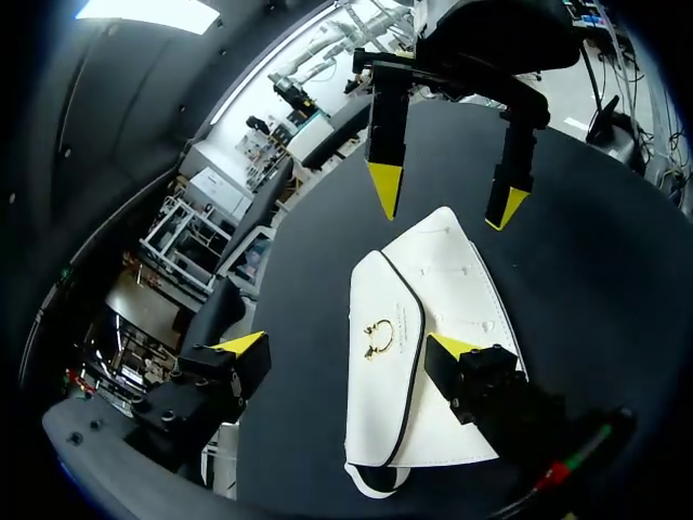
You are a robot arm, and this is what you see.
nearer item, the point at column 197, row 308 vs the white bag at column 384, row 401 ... the white bag at column 384, row 401
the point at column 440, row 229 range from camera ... 0.6 feet
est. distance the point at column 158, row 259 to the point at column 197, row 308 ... 3.0 feet
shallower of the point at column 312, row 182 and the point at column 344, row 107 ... the point at column 344, row 107
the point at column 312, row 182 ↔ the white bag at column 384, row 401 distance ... 15.6 feet
